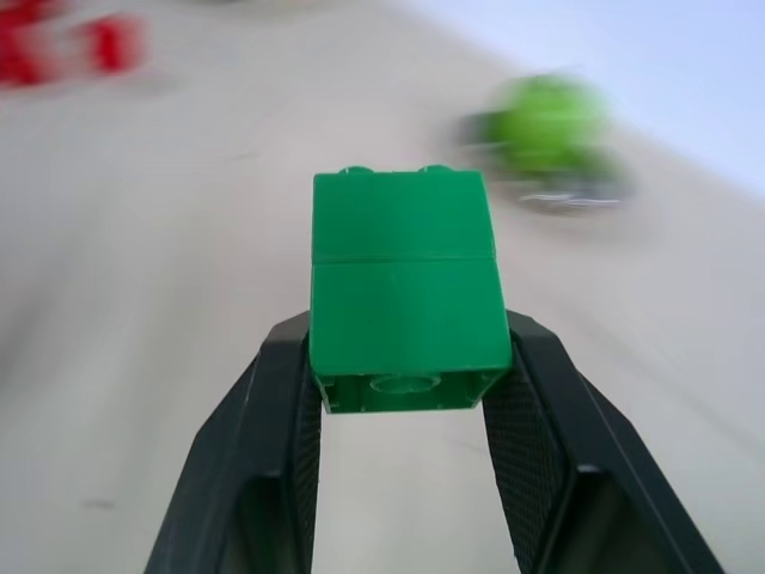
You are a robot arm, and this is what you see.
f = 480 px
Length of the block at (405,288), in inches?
It measures roughly 1.8 inches.
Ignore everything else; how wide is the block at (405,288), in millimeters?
Best guess: 31 millimeters.
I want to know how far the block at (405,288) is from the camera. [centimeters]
Depth: 7.7 centimeters.
